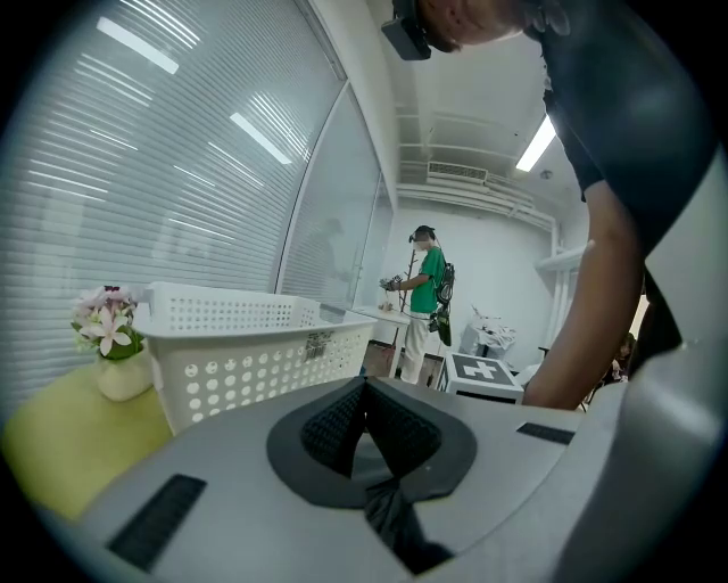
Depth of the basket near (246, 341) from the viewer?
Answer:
The z-distance from the camera to the basket near (246, 341) is 13 cm.
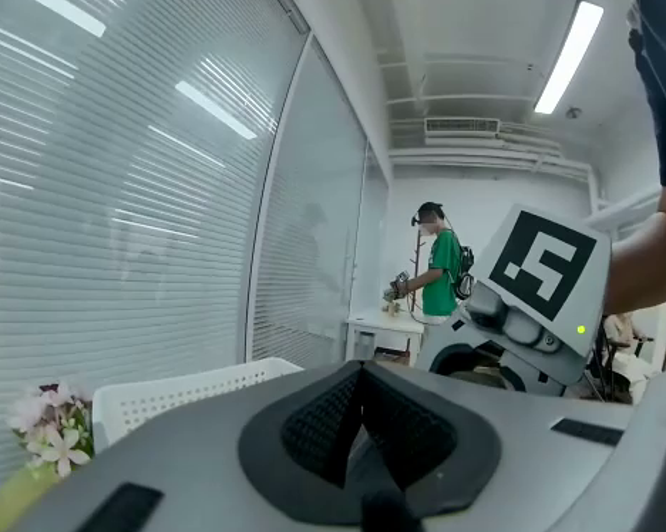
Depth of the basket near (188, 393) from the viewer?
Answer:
The z-distance from the camera to the basket near (188, 393) is 31 cm.
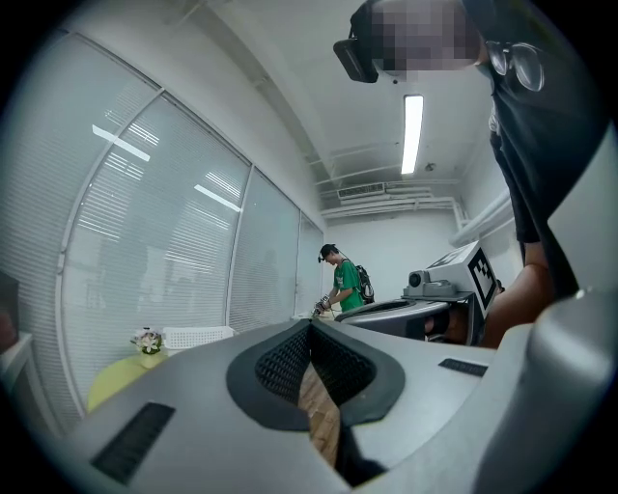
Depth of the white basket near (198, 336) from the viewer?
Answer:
The z-distance from the camera to the white basket near (198, 336) is 58 cm.
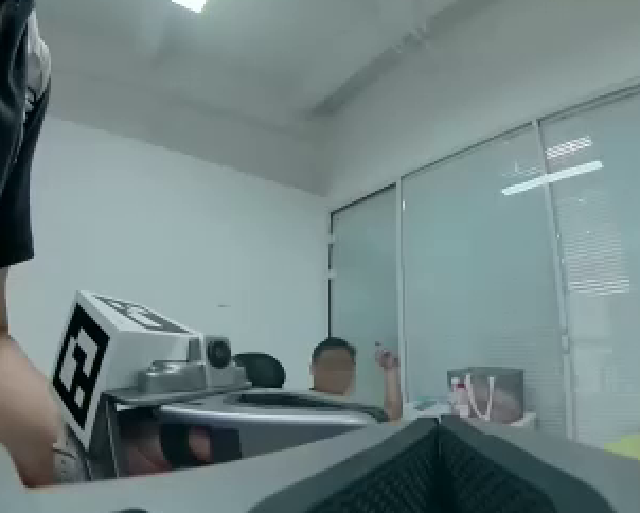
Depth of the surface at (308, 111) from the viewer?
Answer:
The z-distance from the camera to the surface at (308, 111) is 325 cm.
